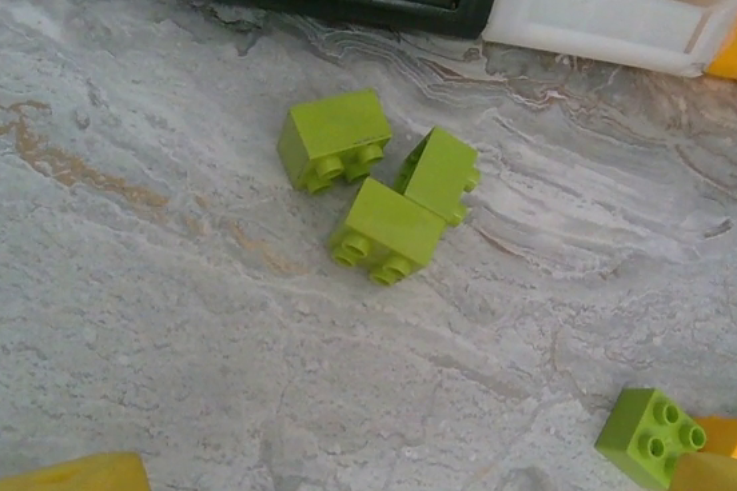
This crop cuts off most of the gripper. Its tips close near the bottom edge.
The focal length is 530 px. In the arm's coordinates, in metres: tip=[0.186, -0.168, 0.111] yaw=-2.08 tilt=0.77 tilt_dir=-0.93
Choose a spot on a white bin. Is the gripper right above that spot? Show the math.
White bin: at (594, 19)
Spot straight below the gripper: (303, 449)
Error right in the picture: about 0.106 m
Error up in the picture: about 0.173 m
Picture right, in the arm's axes = (cos(yaw), sin(yaw)) = (cos(-2.08), sin(-2.08)) = (-0.487, -0.873)
Picture up, in the arm's axes = (-sin(yaw), cos(yaw)) = (0.873, -0.487)
Move = error right * picture right + error up * picture up = 0.106 * (-0.487, -0.873) + 0.173 * (0.873, -0.487) = (0.099, -0.177) m
New position = tip + move = (0.186, -0.168) + (0.099, -0.177) = (0.285, -0.345) m
Length of the move = sqrt(0.099^2 + (-0.177)^2) = 0.203 m
Lined up (within 0.02 m)? 0.203 >= 0.02, so no
